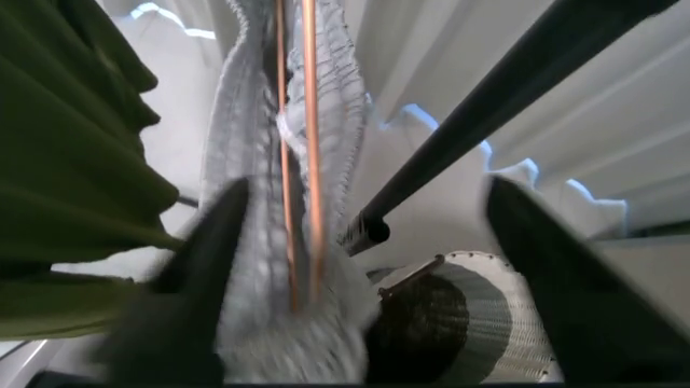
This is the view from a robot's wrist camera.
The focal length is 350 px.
Tell me the distance from the camera to pixel 582,161. In cm, please. Answer in JSON.
=> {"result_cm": 114.1}
Judging from the image, how far is pixel 665,36 from pixel 582,161? In cm, please. Answer in JSON.
=> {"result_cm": 52.5}
Is pixel 389,106 farther from the camera than pixel 667,121? Answer in JSON.
=> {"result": true}
I want the one farther from the camera, pixel 196,118 or pixel 665,36. Answer in JSON.
=> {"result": "pixel 196,118"}
How far off is pixel 403,75 from whoever took this picture? In cm, please. Answer in JSON.
=> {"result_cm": 102.9}
Work out how far pixel 672,243 is from the camera's viewpoint. In cm, please. Answer in JSON.
=> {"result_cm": 104.9}
Not the pixel distance, the real one: how far is pixel 389,106 from pixel 672,243? In cm, please. Answer in JSON.
=> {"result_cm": 97.8}
